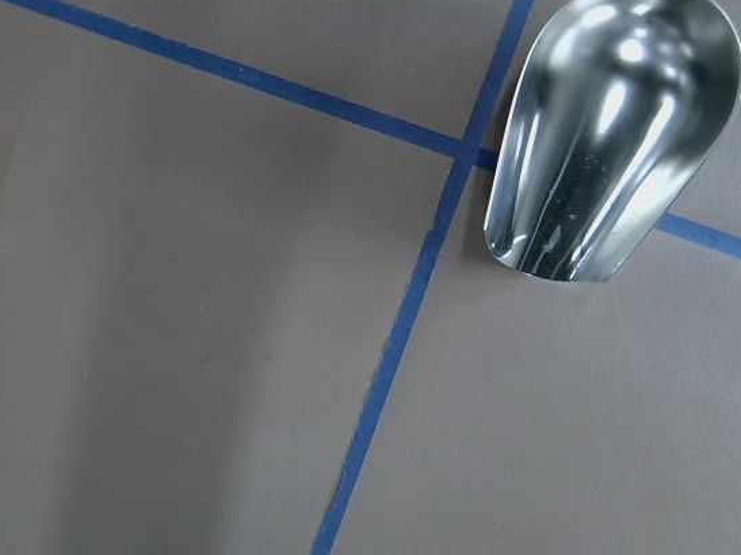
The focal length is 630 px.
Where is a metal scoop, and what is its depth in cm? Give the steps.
Position in the image: (608, 136)
Edges: (537, 37), (713, 142)
Size in the image = sqrt((713 - 537)^2 + (142 - 37)^2) = 205 px
Actual size ≈ 9.5 cm
Depth = focal length * actual size / size in the image = 630 * 9.5 / 205 = 29.2 cm
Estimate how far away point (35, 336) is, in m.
0.337
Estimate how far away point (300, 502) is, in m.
0.336
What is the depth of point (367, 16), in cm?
32.6
